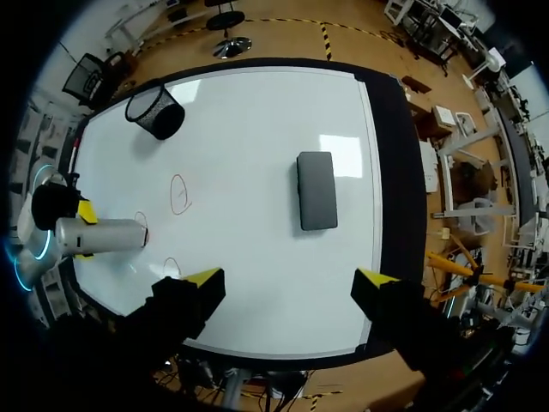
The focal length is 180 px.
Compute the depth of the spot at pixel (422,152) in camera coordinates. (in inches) approximately 40.6 in
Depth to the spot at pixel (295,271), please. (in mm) approximately 272 mm
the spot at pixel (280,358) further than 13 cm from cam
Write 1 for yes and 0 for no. 1
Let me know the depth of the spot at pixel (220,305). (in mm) approximately 265 mm
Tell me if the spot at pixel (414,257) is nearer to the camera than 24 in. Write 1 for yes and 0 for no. 1
